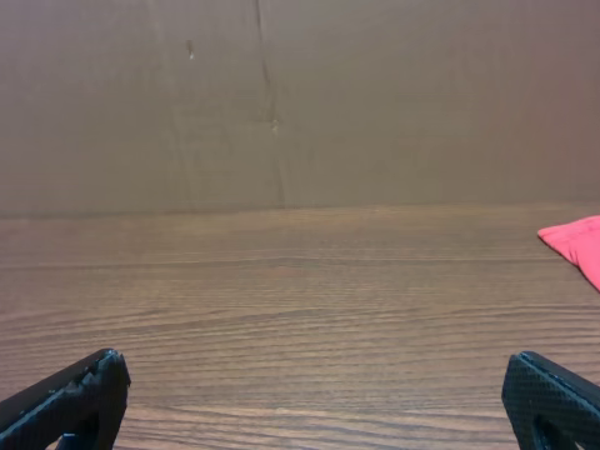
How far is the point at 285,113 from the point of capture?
57.8 centimetres

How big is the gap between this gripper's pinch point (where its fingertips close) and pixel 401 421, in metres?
0.227

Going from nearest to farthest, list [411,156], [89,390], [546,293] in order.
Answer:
[89,390] → [546,293] → [411,156]

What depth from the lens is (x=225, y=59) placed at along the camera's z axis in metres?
0.554

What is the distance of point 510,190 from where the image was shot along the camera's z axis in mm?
590

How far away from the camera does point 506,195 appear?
594 mm

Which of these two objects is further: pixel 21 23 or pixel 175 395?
pixel 21 23

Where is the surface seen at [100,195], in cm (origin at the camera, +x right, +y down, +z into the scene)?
(-32.7, -4.8, 67.6)

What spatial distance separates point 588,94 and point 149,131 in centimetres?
61.7

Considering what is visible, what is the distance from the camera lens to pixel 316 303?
1.375 ft

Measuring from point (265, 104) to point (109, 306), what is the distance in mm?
331

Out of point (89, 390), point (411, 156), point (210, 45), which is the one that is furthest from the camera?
point (411, 156)

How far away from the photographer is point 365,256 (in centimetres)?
49.1

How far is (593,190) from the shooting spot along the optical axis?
1.892ft

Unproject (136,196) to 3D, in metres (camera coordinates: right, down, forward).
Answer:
(-0.265, -0.046, 0.669)

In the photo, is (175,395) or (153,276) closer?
(175,395)

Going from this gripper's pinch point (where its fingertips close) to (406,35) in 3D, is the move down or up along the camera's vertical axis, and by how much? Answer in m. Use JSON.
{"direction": "up", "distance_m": 0.279}

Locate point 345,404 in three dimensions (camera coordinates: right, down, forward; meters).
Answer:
(0.034, 0.134, 0.302)

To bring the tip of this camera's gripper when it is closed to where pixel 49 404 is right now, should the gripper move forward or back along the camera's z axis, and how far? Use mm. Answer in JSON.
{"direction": "back", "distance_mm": 25}

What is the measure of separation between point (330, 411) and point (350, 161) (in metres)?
0.383

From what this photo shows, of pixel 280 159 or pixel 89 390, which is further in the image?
pixel 280 159

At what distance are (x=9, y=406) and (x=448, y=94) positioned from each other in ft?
1.881

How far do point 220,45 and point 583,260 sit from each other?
1.686 ft

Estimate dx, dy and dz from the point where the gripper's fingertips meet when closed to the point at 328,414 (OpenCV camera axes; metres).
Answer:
(0.017, 0.104, 0.201)

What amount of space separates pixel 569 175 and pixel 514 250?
0.196 metres

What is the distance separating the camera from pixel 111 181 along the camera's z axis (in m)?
0.662

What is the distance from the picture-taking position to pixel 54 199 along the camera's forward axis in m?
0.693
